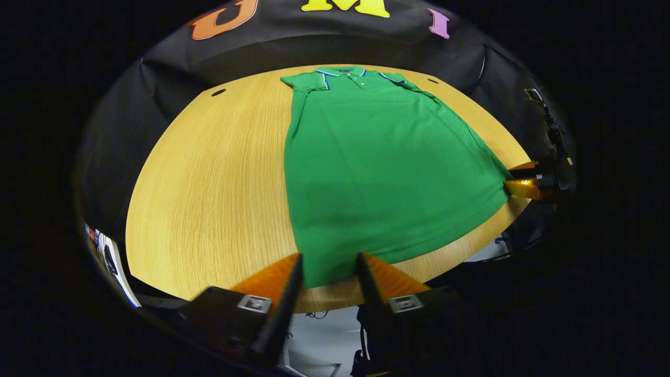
[request] When you look at this picture and think about how far things are from the camera, which would you say is nearer, the surface at x=278, y=197 or the surface at x=377, y=279?
Options: the surface at x=278, y=197 | the surface at x=377, y=279
[reply] the surface at x=377, y=279
[request] How far from the surface at x=334, y=67 is the surface at x=417, y=171?
Options: 30.7 centimetres | 118.4 centimetres | 75.5 centimetres | 48.1 centimetres
[reply] 48.1 centimetres
[request] How far does the surface at x=296, y=225 lie from the point of view of this shot?
Options: 24.1 centimetres | 14.8 centimetres
[reply] 14.8 centimetres
[request] Can you tell me whether the surface at x=417, y=171 or the surface at x=334, y=67 is closer to the camera?
Options: the surface at x=417, y=171 | the surface at x=334, y=67
[reply] the surface at x=417, y=171
[request] Is the surface at x=244, y=189 or the surface at x=406, y=311 the nearer one?
Options: the surface at x=406, y=311 | the surface at x=244, y=189
[reply] the surface at x=406, y=311
[request] How far is the surface at x=406, y=311 located from the surface at x=296, y=225?
Options: 12.0 centimetres | 6.1 centimetres
[reply] 12.0 centimetres
